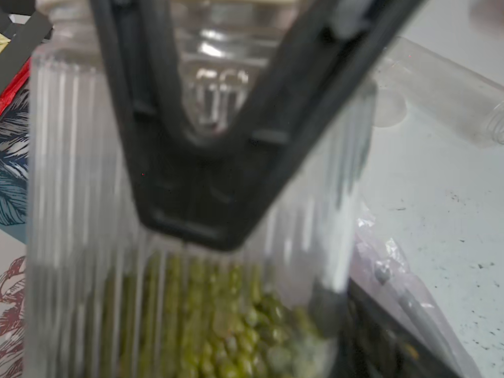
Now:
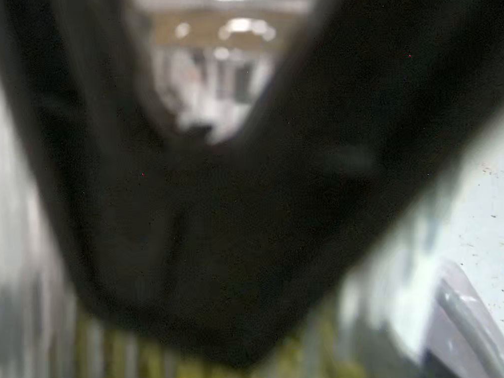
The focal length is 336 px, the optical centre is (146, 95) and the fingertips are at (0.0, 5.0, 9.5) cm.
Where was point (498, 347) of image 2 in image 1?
[452, 348]
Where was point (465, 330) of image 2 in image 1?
[423, 330]
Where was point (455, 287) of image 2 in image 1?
[416, 296]
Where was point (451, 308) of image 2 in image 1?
[413, 314]
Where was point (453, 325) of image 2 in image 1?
[415, 328]
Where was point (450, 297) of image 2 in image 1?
[413, 304]
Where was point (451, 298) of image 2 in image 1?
[413, 305]
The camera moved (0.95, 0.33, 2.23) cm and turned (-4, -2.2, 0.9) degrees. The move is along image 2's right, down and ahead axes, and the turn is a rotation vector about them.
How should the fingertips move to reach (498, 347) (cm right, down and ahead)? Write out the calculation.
Match in image 1: (452, 348)
Lens distortion: small
With the camera's turn undone = (452, 348) rotated by (4, 2.2, -0.9) degrees = (464, 316)
Parallax in x = 464 - 498 = -34 px
Pixels from centre = 464 - 146 = 318 px
Depth = (focal length * move right - pixels from centre * move ahead) / parallax = (336 * 0.95 - 318 * 2.23) / (-34) = (319.2 - 709.14) / (-34) = -389.94 / (-34) = 11.5 cm
Right of the camera: about 12.1 cm
Down from the camera: about 8.1 cm
Offset = (right, down, depth) - fingertips = (12.1, 8.1, 11.5) - (0.0, 5.0, 9.5) = (12.1, 3.1, 2.0) cm
Between the fingers? no
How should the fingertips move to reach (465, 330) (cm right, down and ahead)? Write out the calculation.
Match in image 1: (423, 330)
Lens distortion: small
With the camera's turn undone = (423, 330) rotated by (4, 2.2, -0.9) degrees = (436, 299)
Parallax in y = 299 - 330 = -31 px
Pixels from centre = 299 - 95 = 204 px
Depth = (focal length * move down - pixels from centre * move ahead) / parallax = (336 * 0.33 - 204 * 2.23) / (-31) = (110.88 - 454.92) / (-31) = -344.04 / (-31) = 11.1 cm
Right of the camera: about 10.6 cm
Down from the camera: about 7.3 cm
Offset = (right, down, depth) - fingertips = (10.6, 7.3, 11.1) - (0.0, 5.0, 9.5) = (10.6, 2.3, 1.6) cm
Between the fingers? no
